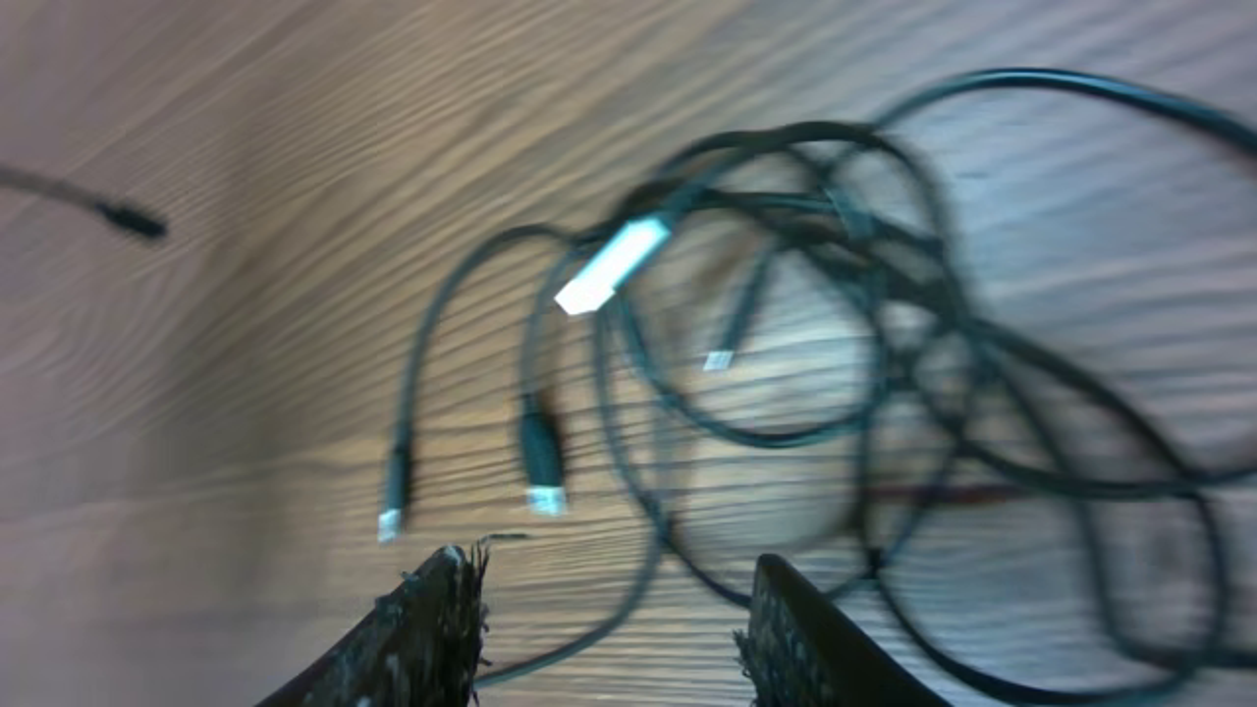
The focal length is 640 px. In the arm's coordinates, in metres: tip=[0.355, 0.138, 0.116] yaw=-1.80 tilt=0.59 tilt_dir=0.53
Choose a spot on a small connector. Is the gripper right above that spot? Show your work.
Small connector: at (643, 234)
Where the gripper would land: (786, 453)
Gap right in the image ≈ -0.023 m
Gap up in the image ≈ 0.062 m
Image right, in the arm's axes = (cos(yaw), sin(yaw)) = (cos(-1.80), sin(-1.80)) = (-0.227, -0.974)
Image up, in the arm's axes = (-sin(yaw), cos(yaw)) = (0.974, -0.227)
Move = gap right * image right + gap up * image up = -0.023 * (-0.227, -0.974) + 0.062 * (0.974, -0.227) = (0.066, 0.008) m
New position = tip + move = (0.355, 0.138) + (0.066, 0.008) = (0.421, 0.146) m
Length of the move = sqrt(0.066^2 + 0.008^2) = 0.066 m
Lined up (within 0.02 m)? 0.066 >= 0.02, so no
